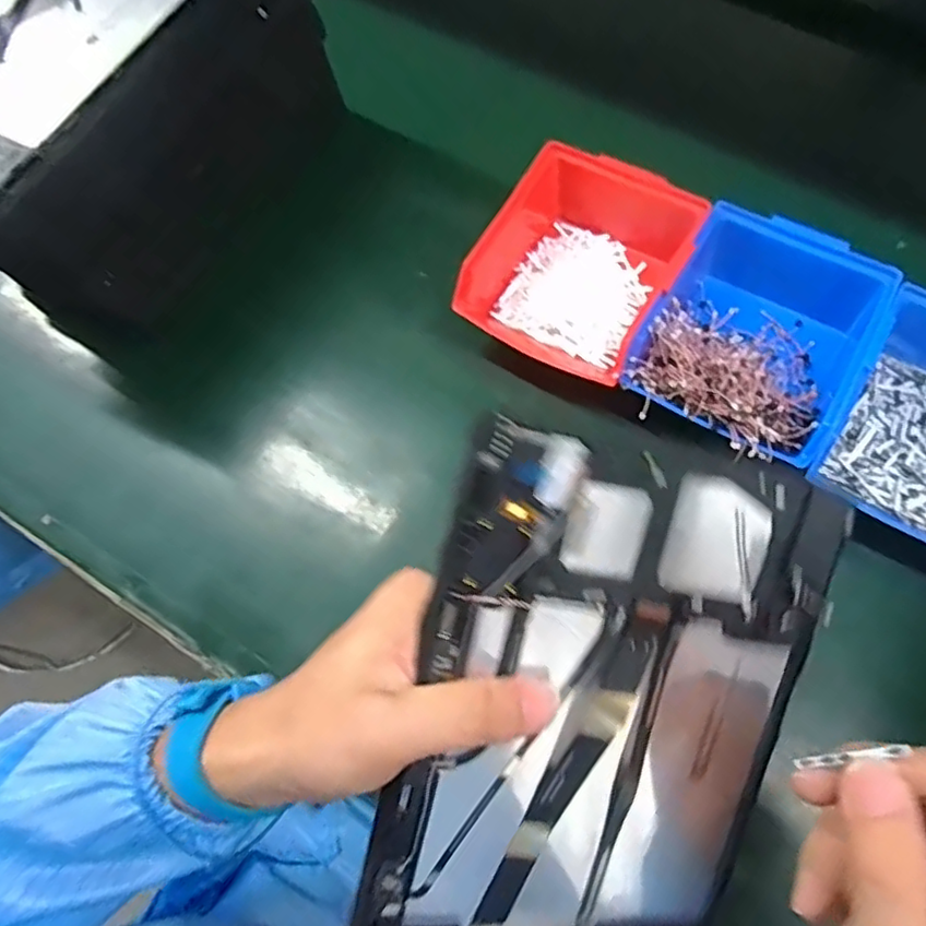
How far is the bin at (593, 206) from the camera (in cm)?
45.1
